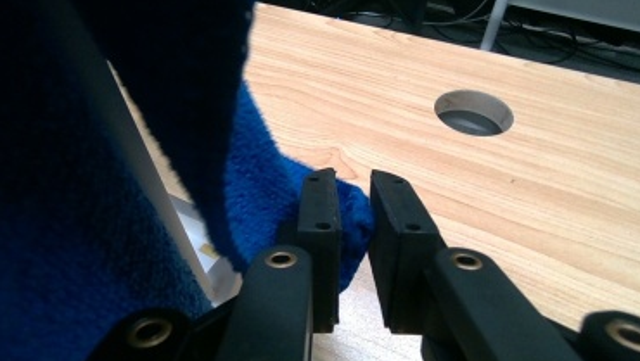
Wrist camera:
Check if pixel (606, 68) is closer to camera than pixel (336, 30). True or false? False.
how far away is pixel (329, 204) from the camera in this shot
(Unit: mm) 88
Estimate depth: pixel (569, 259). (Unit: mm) 171
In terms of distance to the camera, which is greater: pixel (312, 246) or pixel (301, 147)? pixel (301, 147)
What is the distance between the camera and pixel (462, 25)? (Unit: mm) 1696
